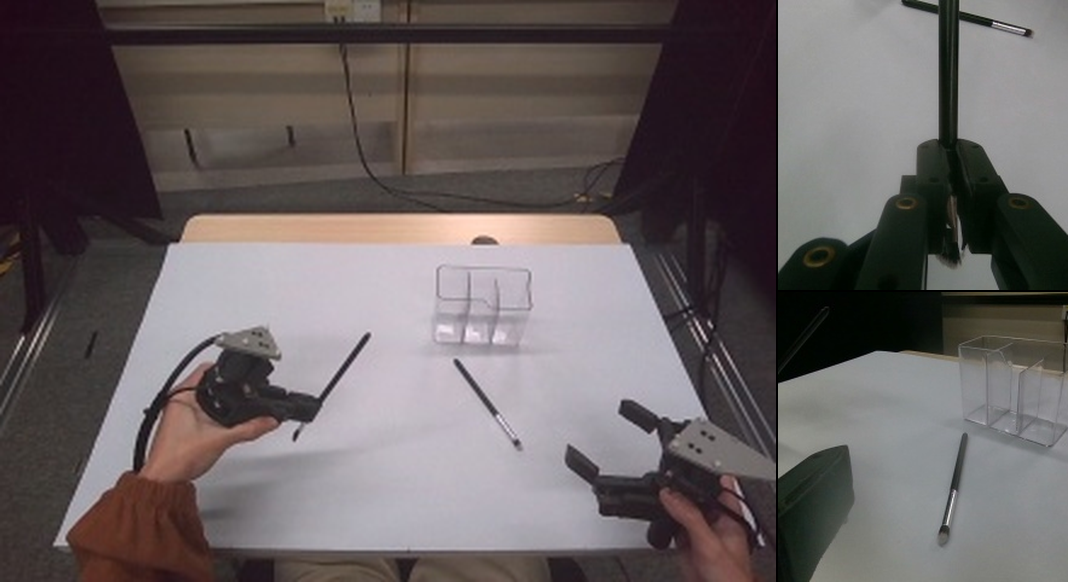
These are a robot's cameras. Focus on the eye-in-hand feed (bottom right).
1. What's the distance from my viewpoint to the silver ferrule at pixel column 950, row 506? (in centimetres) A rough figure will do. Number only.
22
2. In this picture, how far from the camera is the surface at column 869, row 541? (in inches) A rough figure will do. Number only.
8
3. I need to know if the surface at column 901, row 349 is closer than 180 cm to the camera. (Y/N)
Y
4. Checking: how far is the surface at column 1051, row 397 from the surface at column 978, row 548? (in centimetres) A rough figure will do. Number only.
16
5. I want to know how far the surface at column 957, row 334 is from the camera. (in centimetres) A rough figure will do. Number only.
173
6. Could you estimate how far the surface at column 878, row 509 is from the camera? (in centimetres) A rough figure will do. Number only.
24
